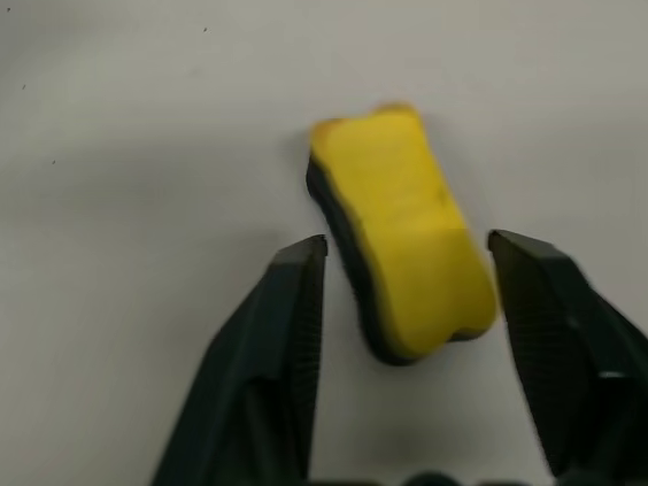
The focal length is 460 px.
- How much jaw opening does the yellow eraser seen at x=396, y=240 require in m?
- Somewhere near 0.03 m.
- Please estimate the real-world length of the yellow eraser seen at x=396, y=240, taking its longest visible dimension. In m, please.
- 0.06 m end to end.
